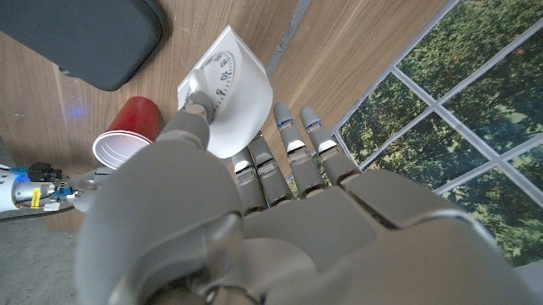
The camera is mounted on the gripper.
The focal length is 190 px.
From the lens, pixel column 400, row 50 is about 444mm away.
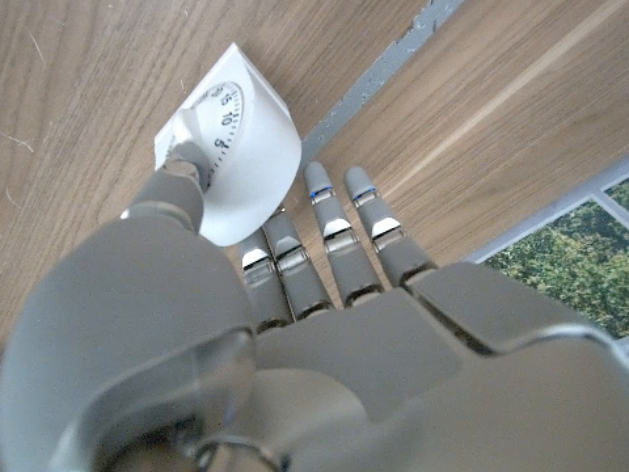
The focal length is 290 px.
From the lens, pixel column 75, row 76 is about 194mm away.
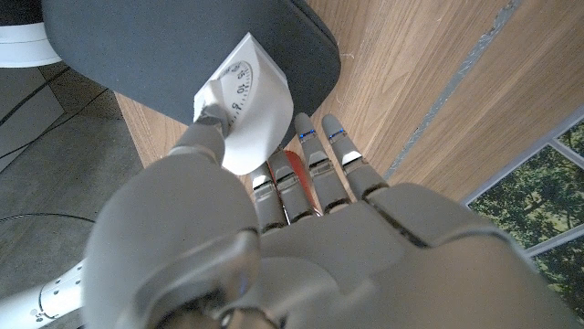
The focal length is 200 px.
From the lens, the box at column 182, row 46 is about 180mm away.
